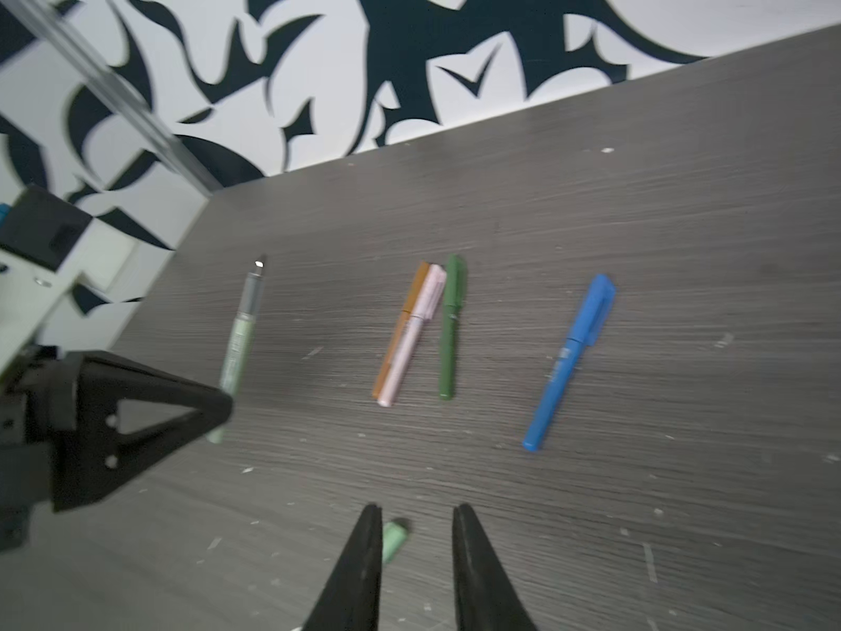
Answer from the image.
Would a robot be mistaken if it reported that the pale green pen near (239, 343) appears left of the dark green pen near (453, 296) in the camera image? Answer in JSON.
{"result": "no"}

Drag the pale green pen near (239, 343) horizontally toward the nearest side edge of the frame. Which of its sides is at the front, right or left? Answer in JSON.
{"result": "left"}

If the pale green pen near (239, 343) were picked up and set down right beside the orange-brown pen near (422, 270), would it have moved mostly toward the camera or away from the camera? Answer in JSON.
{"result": "away from the camera"}

